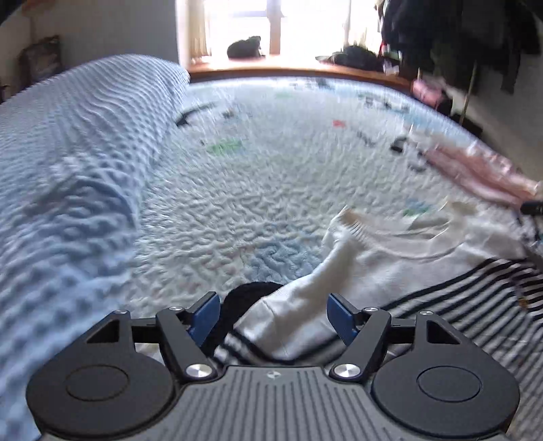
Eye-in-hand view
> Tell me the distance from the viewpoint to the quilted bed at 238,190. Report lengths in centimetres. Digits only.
32.4
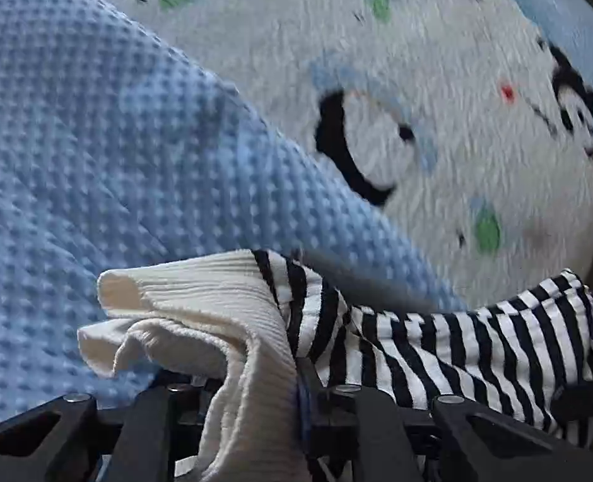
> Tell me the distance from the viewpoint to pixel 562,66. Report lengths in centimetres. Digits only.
78.8
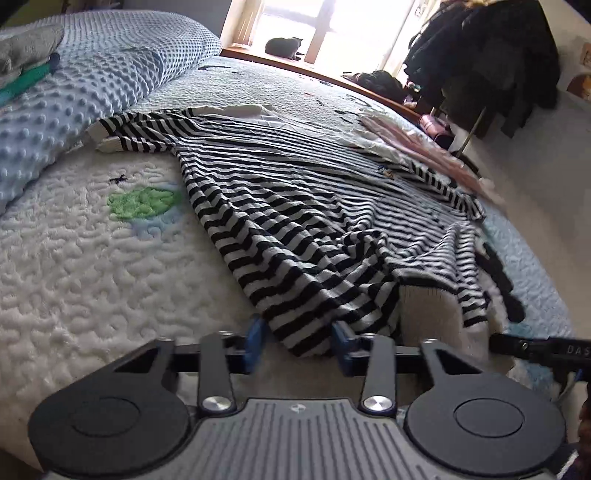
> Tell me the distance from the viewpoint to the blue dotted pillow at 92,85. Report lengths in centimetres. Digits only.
23.1
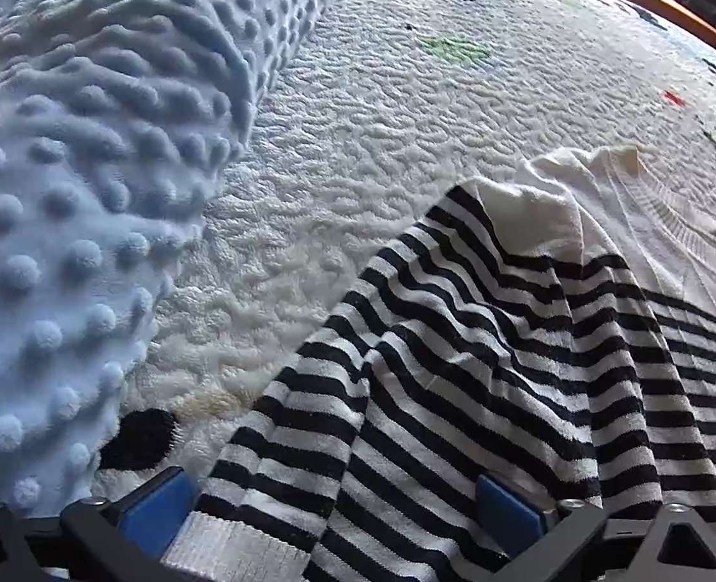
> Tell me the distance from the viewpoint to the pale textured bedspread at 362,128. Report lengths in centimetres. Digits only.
26.8
